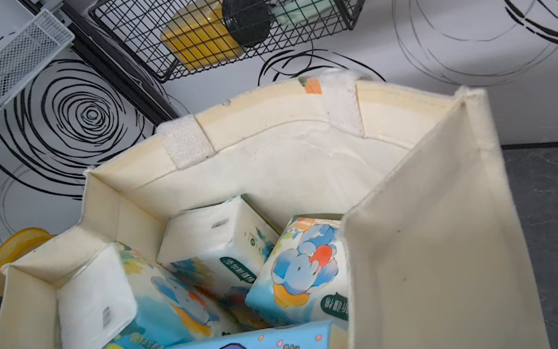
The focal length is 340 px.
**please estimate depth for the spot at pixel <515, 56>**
0.379 m.

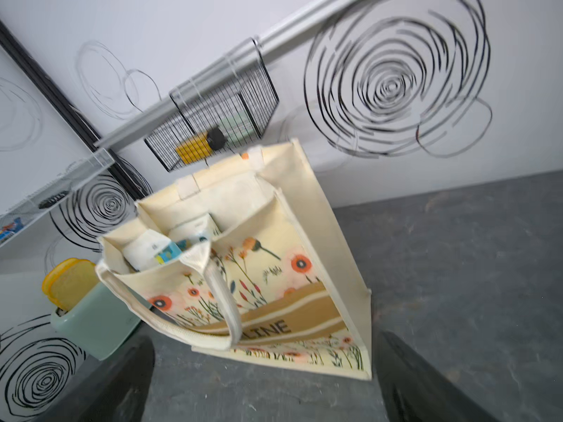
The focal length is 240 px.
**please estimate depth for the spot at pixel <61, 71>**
0.655 m.

